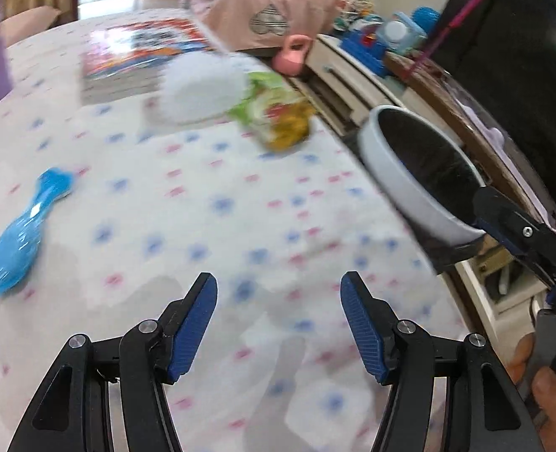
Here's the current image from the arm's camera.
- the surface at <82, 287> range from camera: 0.120 m
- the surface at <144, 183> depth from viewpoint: 0.169 m
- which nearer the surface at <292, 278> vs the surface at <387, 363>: the surface at <387, 363>
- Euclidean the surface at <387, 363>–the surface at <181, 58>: 0.247 m
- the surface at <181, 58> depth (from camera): 0.179 m
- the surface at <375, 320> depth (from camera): 0.082 m
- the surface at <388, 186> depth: 0.224 m
